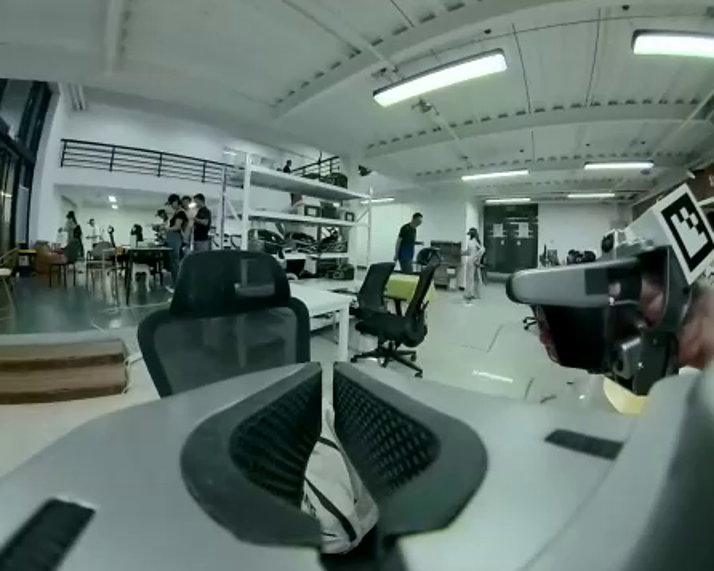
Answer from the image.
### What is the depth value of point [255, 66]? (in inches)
65.1 inches

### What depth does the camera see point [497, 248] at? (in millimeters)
6102 millimeters

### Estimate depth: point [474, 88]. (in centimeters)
205.9 centimeters

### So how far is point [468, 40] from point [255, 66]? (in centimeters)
202.1 centimeters

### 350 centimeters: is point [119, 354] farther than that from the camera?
nope

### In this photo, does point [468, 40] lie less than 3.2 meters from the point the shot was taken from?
yep

